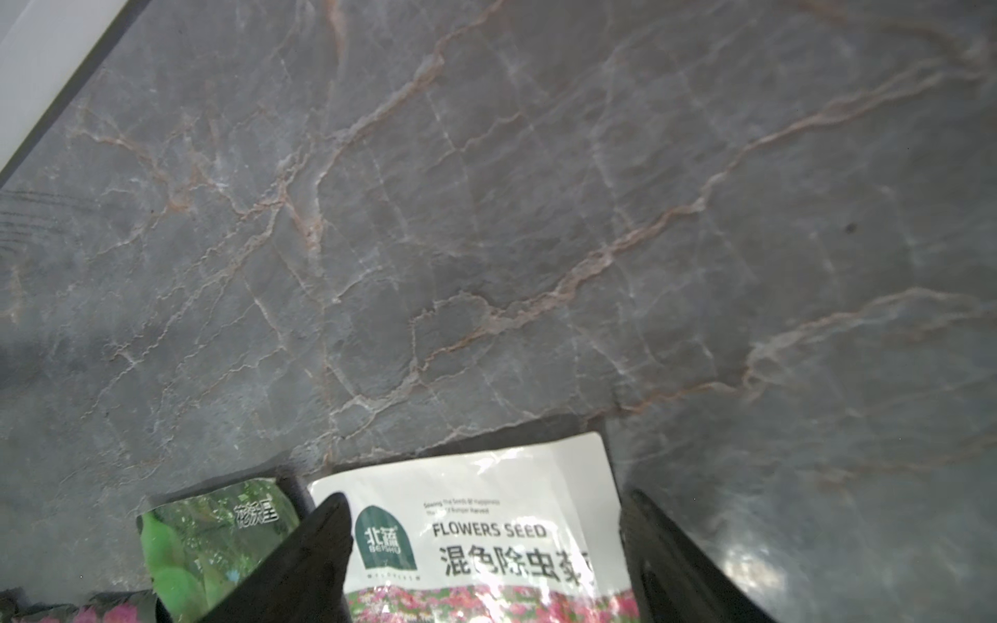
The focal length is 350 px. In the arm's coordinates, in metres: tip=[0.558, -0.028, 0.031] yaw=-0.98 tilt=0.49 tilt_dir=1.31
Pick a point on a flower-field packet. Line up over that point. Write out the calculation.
Flower-field packet: at (486, 535)
Spot straight below the gripper: (506, 479)
Offset right in the picture ≈ -0.008 m
Offset up in the picture ≈ -0.020 m
Picture right, in the arm's axes = (cos(yaw), sin(yaw)) = (cos(-0.98), sin(-0.98)) = (0.557, -0.830)
Picture up, in the arm's axes = (-sin(yaw), cos(yaw)) = (0.830, 0.557)
Move = offset right · picture right + offset up · picture up = -0.008 · (0.557, -0.830) + (-0.020) · (0.830, 0.557) = (-0.021, -0.005) m
New position = tip + move = (0.558, -0.028) + (-0.021, -0.005) = (0.537, -0.033) m
Distance to move = √((-0.021)² + (-0.005)²) = 0.022 m
Already lined up (within 0.02 m)? 0.022 ≥ 0.02, so no
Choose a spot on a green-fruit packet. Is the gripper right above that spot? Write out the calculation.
Green-fruit packet: at (209, 535)
Spot straight below the gripper: (506, 479)
Offset right in the picture ≈ -0.148 m
Offset up in the picture ≈ -0.057 m
Picture right, in the arm's axes = (cos(yaw), sin(yaw)) = (cos(-0.98), sin(-0.98)) = (0.557, -0.830)
Picture up, in the arm's axes = (-sin(yaw), cos(yaw)) = (0.830, 0.557)
Move = offset right · picture right + offset up · picture up = -0.148 · (0.557, -0.830) + (-0.057) · (0.830, 0.557) = (-0.130, 0.091) m
New position = tip + move = (0.558, -0.028) + (-0.130, 0.091) = (0.428, 0.063) m
Distance to move = √((-0.130)² + 0.091²) = 0.159 m
Lined up (within 0.02 m)? 0.159 ≥ 0.02, so no
